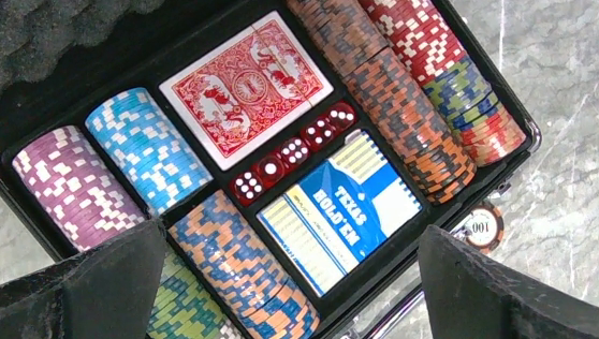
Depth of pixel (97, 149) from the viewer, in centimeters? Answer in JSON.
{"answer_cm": 27.3}
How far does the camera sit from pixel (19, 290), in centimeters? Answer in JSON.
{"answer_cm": 8.9}
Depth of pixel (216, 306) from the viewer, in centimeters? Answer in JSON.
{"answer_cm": 27.0}
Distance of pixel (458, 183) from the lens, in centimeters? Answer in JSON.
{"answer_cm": 29.5}
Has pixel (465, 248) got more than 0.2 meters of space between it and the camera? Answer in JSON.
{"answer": false}
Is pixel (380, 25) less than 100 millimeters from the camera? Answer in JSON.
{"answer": false}
